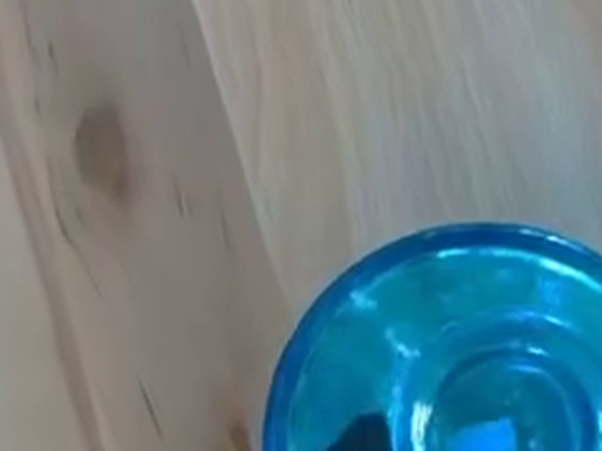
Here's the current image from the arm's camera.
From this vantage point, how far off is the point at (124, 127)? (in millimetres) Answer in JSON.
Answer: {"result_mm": 281}
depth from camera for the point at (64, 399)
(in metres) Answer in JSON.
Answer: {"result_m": 0.264}
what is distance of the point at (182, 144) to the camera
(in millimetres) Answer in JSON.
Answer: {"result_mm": 277}
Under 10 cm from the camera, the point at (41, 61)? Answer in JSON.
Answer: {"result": false}
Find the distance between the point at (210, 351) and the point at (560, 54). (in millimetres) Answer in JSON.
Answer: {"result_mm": 137}
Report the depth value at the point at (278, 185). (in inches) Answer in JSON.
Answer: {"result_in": 8.8}
